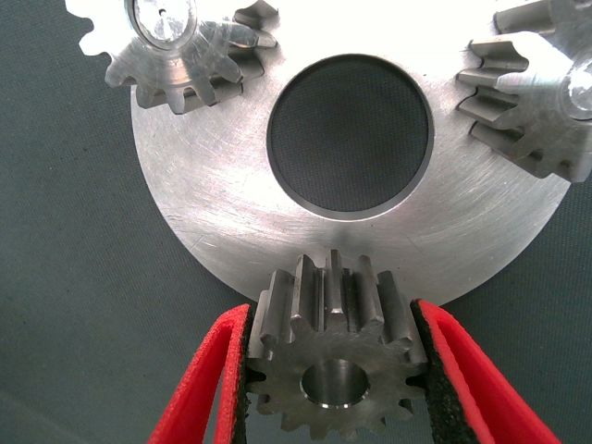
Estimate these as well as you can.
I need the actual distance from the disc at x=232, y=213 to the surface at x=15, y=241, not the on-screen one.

3.9 inches

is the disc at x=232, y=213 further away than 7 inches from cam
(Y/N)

N

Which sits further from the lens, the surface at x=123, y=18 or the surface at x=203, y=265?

The surface at x=203, y=265

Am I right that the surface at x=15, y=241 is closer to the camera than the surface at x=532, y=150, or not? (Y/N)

N

